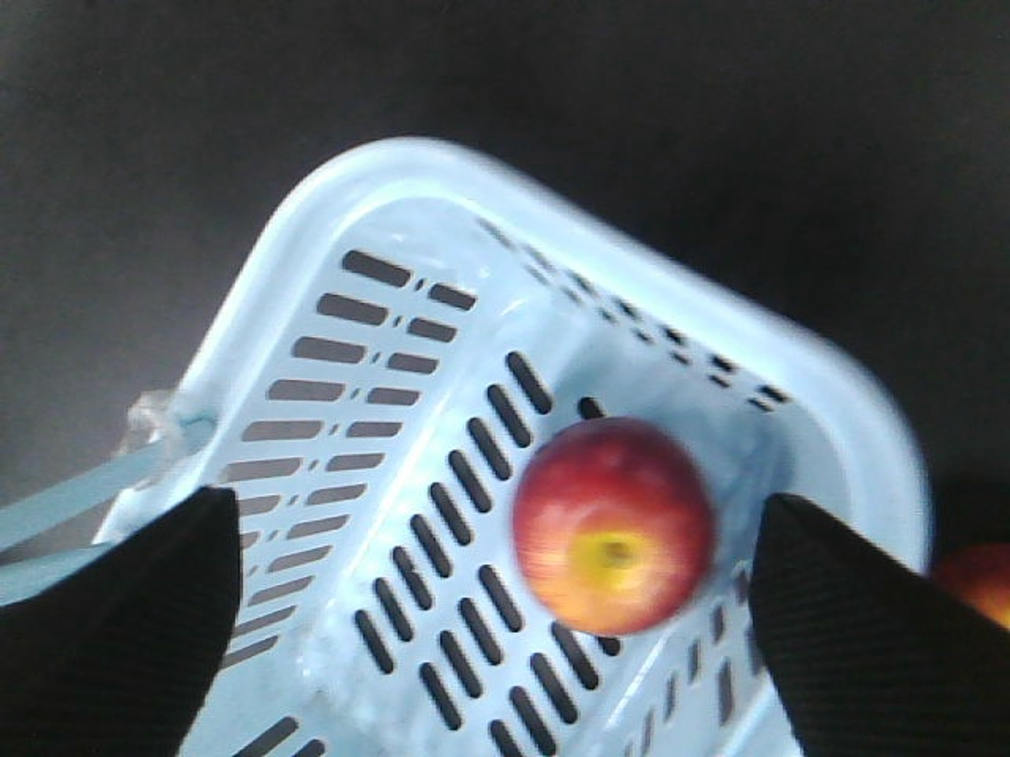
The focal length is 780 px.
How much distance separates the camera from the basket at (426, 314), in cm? 29.6 centimeters.
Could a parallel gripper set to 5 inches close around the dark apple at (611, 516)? Yes.
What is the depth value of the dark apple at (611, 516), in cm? 28.0 centimeters.
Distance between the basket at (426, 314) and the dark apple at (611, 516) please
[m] 0.101 meters.
